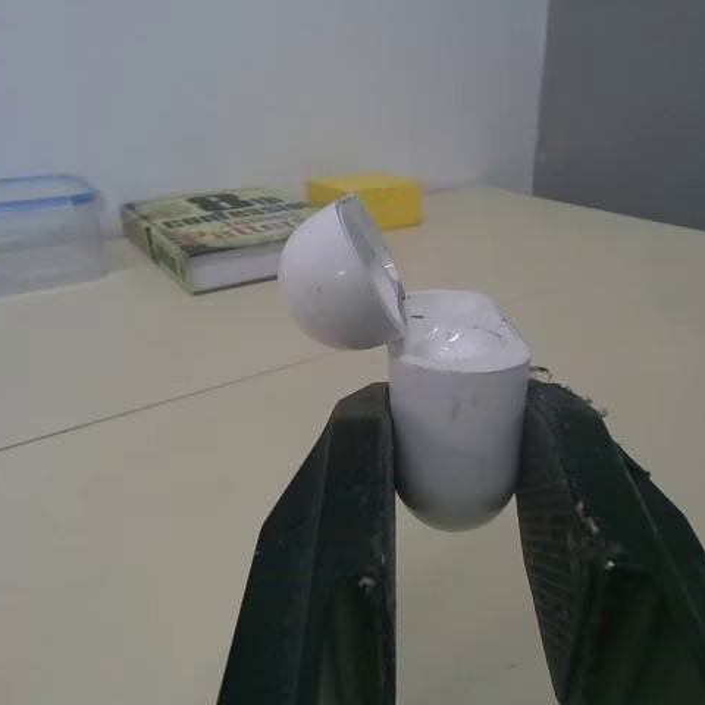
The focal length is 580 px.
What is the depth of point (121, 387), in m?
0.323
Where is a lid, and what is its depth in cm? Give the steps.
Pixel: (335, 273)
Edge pixels: (312, 215), (366, 348)
Apparent size = sqrt((366 - 312)^2 + (348 - 215)^2) = 144 px
Real size ≈ 2.0 cm
Depth = focal length * real size / apparent size = 580 * 2.0 / 144 = 8.1 cm
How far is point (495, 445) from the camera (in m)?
0.079
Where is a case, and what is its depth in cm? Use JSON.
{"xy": [450, 428], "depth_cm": 7.7}
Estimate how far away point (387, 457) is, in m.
0.072
